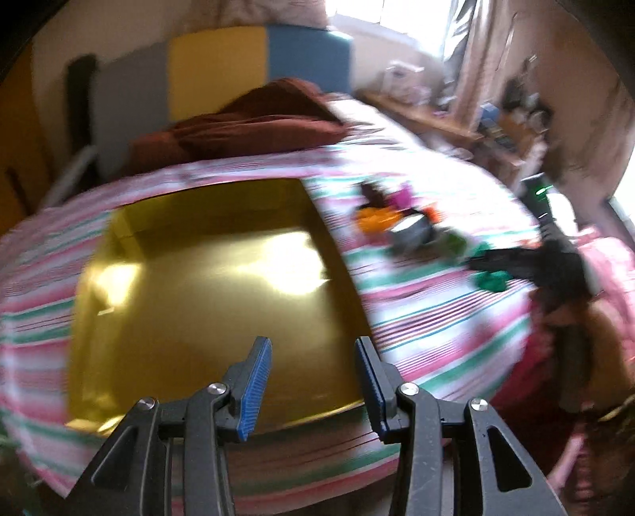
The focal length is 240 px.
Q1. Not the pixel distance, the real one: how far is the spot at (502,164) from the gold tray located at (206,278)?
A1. 2128 mm

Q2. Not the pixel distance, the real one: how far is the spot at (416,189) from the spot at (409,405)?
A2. 439 mm

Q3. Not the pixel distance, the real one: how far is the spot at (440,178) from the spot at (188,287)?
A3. 540 mm

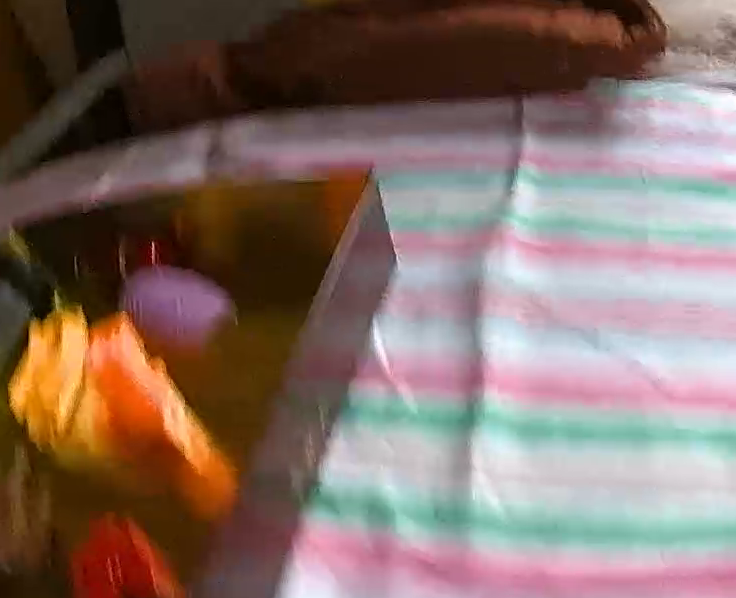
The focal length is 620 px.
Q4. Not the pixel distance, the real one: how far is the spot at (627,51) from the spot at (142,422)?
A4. 373 mm

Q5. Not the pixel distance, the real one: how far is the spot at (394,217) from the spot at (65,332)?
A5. 190 mm

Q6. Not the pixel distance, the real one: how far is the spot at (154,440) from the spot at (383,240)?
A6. 138 mm

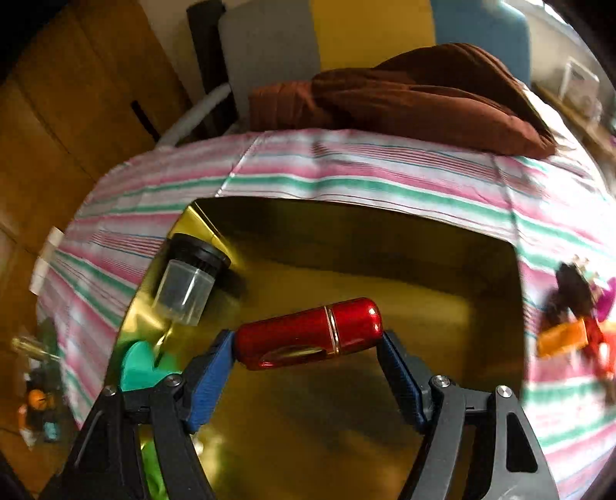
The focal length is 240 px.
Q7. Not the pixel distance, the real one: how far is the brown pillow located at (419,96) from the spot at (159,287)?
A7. 353 mm

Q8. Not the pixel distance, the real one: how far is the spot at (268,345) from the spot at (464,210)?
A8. 217 mm

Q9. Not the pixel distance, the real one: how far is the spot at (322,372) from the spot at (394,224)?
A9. 113 mm

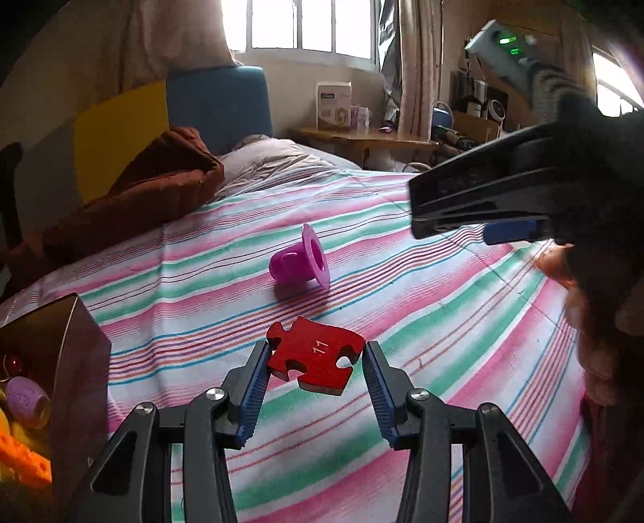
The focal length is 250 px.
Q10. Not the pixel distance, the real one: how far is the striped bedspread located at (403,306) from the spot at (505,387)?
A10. 107 mm

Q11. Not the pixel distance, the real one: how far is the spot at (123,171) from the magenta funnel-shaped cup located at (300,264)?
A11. 551 mm

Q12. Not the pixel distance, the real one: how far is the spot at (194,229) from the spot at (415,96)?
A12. 1449 mm

